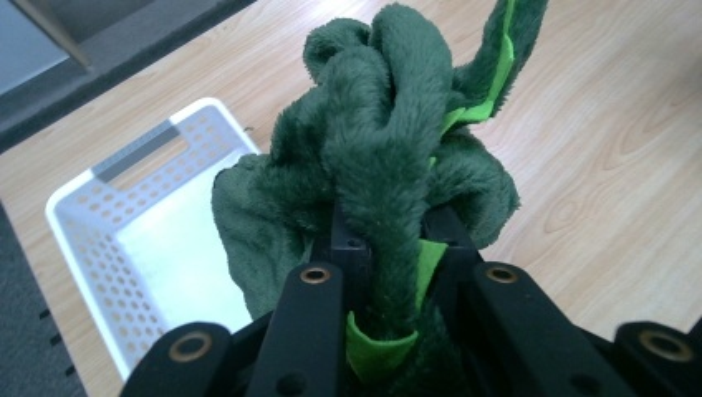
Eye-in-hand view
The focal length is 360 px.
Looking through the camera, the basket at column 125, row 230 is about 0.366 m away.
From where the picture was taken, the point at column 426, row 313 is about 0.083 m away.
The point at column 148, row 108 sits 0.431 m from the camera.
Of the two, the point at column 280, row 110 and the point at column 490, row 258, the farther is the point at column 280, row 110.
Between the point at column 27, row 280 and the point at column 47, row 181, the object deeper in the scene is the point at column 27, row 280.
